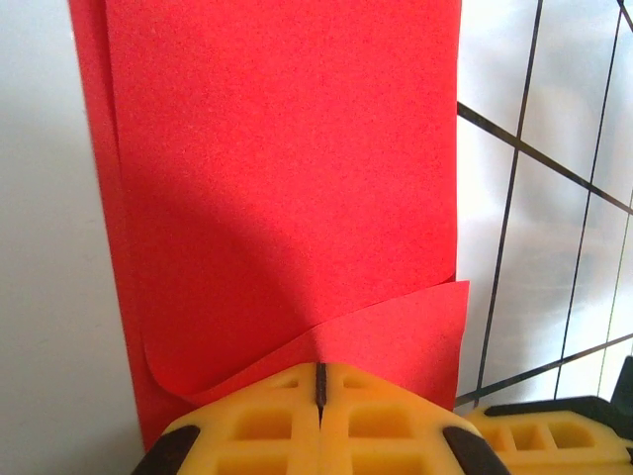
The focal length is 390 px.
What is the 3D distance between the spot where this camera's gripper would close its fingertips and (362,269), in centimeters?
3.0

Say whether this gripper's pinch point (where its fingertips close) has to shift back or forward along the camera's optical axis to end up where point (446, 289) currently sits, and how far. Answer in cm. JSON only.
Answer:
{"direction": "forward", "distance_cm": 3.4}

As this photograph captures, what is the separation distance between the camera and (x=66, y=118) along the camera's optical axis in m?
0.06

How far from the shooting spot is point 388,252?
108 millimetres

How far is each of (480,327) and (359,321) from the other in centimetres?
7.2

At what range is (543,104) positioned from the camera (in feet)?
0.54

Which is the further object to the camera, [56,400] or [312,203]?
[312,203]

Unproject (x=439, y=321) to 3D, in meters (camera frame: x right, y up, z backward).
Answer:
(0.040, -0.026, -0.127)

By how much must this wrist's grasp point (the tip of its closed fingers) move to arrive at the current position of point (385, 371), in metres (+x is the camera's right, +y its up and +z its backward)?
(0.019, -0.003, -0.018)

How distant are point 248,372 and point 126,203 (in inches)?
1.65

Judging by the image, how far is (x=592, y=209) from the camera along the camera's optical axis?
0.23 meters

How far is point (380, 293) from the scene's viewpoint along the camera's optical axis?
108mm

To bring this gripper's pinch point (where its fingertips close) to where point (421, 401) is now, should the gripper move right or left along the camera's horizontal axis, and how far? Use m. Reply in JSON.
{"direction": "right", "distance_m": 0.018}

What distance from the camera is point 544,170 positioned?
0.565 ft

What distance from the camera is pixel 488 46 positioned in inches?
5.09

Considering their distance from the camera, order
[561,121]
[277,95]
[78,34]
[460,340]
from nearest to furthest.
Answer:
[78,34], [277,95], [460,340], [561,121]

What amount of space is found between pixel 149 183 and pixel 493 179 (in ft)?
0.40

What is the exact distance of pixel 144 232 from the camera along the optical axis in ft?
0.22

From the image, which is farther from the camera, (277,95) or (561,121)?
(561,121)

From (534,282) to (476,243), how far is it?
63mm

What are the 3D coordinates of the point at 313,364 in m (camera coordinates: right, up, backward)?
(0.000, -0.029, -0.089)

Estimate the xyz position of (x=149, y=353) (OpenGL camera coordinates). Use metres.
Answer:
(-0.029, -0.020, -0.069)

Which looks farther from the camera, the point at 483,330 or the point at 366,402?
the point at 483,330

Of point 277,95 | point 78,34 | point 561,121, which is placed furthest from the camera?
point 561,121

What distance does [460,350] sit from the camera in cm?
13.8
